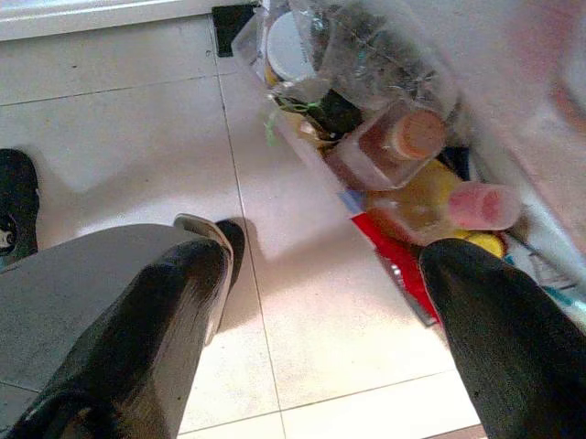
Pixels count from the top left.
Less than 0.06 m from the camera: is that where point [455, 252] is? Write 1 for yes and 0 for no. 0
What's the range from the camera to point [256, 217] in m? 0.61 m
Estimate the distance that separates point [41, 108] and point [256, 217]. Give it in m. 0.36 m
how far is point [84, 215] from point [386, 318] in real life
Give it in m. 0.52 m
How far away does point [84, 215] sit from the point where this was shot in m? 0.57 m
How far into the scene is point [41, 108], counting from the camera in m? 0.56 m
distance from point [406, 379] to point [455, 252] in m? 0.62 m
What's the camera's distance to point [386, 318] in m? 0.63 m
